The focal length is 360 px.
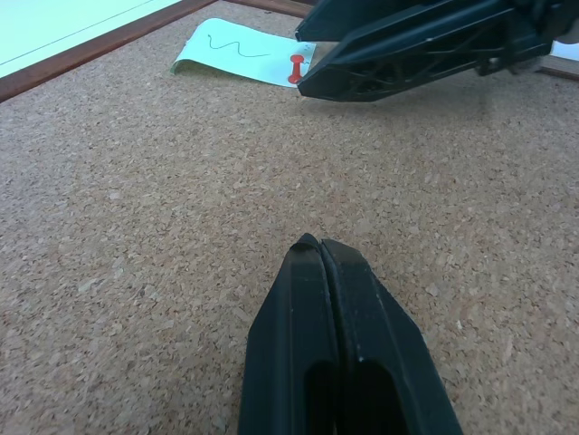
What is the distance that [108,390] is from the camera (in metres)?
0.09

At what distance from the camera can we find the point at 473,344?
0.09m

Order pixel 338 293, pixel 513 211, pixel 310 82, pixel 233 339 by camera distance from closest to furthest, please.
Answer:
pixel 338 293, pixel 233 339, pixel 513 211, pixel 310 82

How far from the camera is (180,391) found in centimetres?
8.5

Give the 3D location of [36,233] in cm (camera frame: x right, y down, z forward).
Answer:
(-8.2, 0.3, 11.6)

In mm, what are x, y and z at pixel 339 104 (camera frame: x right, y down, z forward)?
(24, -55, 164)

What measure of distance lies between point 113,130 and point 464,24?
0.14 metres

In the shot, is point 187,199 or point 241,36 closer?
point 187,199

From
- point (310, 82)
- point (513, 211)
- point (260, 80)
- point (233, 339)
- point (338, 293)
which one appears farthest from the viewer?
point (260, 80)

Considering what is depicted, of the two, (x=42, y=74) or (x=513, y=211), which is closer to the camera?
(x=513, y=211)

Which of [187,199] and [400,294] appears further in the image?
[187,199]

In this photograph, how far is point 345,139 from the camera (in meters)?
0.15

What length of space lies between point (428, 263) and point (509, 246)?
2.8 cm

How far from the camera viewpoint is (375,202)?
12.4cm

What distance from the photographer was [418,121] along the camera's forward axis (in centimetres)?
15.5

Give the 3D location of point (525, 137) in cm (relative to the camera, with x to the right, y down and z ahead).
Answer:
(10.0, -3.6, 14.7)

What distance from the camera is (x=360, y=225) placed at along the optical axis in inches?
4.62

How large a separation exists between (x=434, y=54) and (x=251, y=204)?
0.09 m

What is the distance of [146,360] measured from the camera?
89 millimetres

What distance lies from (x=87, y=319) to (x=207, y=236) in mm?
41

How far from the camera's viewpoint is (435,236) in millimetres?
114

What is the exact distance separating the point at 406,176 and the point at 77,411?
0.400ft

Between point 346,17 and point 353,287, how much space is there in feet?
0.44
